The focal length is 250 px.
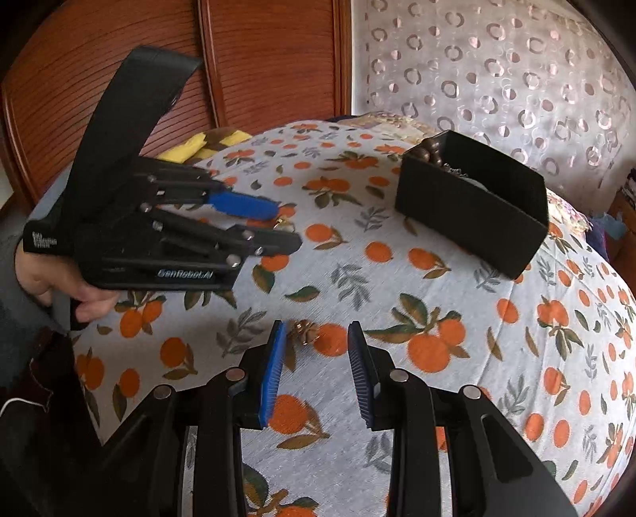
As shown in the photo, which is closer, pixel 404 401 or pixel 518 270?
pixel 404 401

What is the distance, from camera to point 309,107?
0.984 m

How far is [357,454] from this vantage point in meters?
0.092

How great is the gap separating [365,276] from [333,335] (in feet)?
0.157

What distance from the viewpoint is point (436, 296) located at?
149 mm

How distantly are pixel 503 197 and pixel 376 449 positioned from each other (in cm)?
26.9

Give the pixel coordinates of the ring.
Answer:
[283,224]

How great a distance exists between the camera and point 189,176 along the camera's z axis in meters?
0.153

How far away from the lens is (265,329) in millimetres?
141

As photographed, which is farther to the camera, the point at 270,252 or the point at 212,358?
the point at 270,252

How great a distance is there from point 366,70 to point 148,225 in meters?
2.333

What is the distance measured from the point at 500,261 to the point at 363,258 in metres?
0.112

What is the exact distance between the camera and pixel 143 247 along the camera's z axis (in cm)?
8.5

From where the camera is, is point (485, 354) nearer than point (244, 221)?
Yes

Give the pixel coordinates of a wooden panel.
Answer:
(258, 60)

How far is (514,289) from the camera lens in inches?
5.71

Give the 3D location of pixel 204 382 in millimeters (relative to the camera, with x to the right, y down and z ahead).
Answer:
(-64, 65, 119)

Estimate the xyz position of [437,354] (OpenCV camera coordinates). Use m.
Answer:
(0.070, 0.050, 0.123)

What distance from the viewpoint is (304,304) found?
0.495ft
